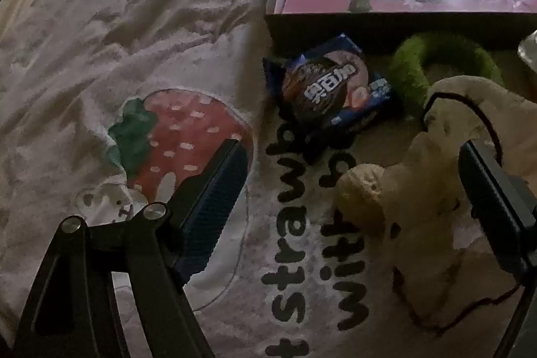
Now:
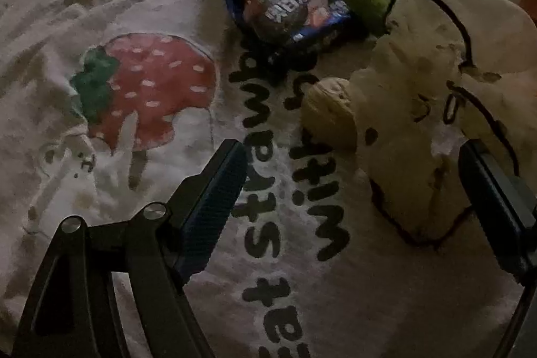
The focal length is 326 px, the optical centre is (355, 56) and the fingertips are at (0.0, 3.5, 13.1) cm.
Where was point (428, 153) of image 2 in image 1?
[448, 247]
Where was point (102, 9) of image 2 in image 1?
[141, 57]
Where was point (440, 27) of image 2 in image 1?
[476, 128]
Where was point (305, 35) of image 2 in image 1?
[343, 118]
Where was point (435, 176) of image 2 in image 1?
[450, 272]
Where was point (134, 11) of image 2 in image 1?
[174, 63]
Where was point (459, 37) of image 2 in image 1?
[491, 141]
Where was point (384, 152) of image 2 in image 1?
[408, 243]
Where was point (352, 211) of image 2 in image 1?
[374, 291]
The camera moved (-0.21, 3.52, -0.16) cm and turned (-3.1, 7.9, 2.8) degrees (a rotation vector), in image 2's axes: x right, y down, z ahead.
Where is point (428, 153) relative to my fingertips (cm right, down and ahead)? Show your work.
Match in image 1: (448, 247)
Lens distortion: too large to triangulate
Depth ≈ 12.0 cm
Right of the camera ≈ 2.8 cm
Down from the camera ≈ 3.7 cm
Offset = (right, down, depth) − fingertips = (2.8, 3.7, 12.0) − (0.0, 3.5, 13.1) = (2.8, 0.2, -1.1) cm
Between the fingers? maybe
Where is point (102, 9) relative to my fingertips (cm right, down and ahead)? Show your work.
Match in image 1: (141, 57)
Lens distortion: too large to triangulate
Depth ≈ 19.7 cm
Right of the camera ≈ -19.9 cm
Down from the camera ≈ -3.7 cm
Offset = (right, down, depth) − fingertips = (-19.9, -3.7, 19.7) − (0.0, 3.5, 13.1) = (-19.9, -7.2, 6.6) cm
Between the fingers? no
